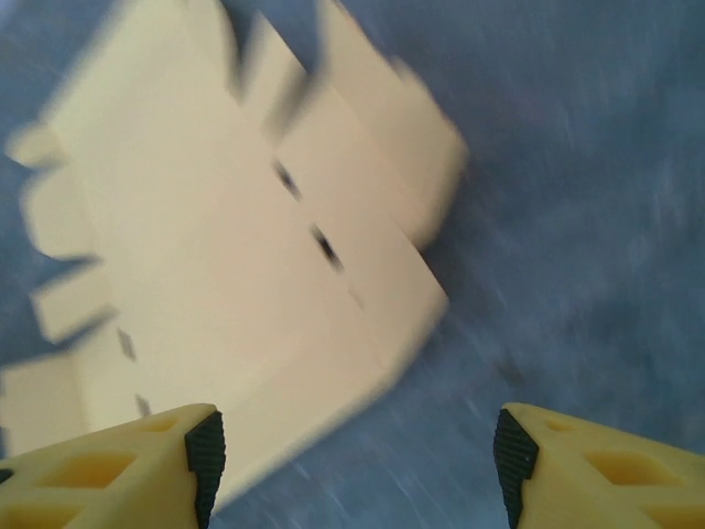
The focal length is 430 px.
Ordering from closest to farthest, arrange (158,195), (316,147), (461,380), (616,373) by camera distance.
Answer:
(616,373) → (461,380) → (316,147) → (158,195)

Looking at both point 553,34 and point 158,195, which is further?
point 158,195

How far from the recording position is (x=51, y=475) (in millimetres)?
64

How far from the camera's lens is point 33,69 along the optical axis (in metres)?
0.375

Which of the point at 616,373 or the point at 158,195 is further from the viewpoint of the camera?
the point at 158,195

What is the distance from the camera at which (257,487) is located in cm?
20.1

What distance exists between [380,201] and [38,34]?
0.393 metres

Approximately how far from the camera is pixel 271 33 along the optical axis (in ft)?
0.778

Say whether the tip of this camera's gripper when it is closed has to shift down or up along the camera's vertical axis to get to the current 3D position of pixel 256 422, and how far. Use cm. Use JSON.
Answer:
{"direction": "down", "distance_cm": 4.2}

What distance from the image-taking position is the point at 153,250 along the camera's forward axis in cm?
26.1

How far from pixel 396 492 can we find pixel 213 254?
14.9 centimetres

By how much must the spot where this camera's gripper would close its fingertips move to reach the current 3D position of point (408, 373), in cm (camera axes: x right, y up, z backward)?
(2.0, -1.0, -8.0)

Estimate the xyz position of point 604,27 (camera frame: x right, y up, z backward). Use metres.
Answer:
(0.090, 0.085, -0.155)

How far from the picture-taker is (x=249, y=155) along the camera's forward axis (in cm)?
23.2

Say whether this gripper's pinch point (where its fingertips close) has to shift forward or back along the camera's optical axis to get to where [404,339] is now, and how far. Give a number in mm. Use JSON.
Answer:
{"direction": "forward", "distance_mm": 80}

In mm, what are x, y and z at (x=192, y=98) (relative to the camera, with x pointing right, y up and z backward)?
(-101, 100, -263)

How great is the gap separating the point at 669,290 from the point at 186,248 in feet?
0.743

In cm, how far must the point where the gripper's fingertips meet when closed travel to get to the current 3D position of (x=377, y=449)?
9.2

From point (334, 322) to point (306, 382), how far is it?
0.031m

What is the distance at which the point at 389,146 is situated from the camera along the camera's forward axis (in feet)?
0.623

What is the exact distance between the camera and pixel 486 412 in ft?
0.512

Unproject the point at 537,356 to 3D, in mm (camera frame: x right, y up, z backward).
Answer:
(63, -34, -151)

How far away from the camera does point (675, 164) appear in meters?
0.139

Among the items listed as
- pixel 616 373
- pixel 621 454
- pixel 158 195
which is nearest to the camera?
pixel 621 454

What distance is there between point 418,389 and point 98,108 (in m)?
0.306

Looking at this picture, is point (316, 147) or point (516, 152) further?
point (316, 147)

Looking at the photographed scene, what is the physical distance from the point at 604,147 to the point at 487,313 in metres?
0.071
